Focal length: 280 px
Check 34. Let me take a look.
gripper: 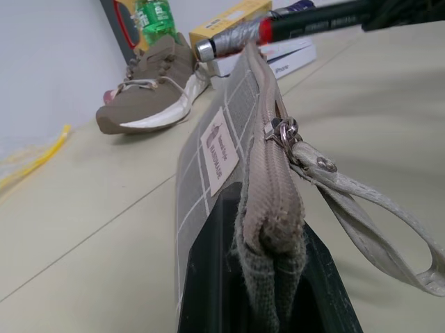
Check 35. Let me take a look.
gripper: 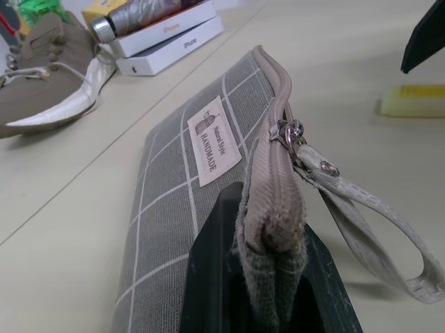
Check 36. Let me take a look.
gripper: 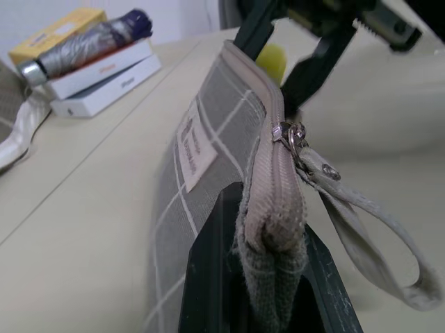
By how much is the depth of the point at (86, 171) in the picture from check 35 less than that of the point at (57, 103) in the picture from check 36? 17.0 cm
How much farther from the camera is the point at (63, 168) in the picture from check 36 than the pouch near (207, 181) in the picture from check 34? 16.3 cm
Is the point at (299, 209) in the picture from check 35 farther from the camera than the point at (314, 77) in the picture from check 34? no
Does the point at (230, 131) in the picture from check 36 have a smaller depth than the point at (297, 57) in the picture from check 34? yes
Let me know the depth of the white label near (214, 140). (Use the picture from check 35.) 14.1 cm
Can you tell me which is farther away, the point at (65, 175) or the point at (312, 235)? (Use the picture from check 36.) the point at (65, 175)
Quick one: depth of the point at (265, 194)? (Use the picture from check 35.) 6.4 cm
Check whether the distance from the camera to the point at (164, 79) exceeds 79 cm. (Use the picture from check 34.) no
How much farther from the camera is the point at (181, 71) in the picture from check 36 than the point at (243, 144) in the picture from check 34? 33.6 cm
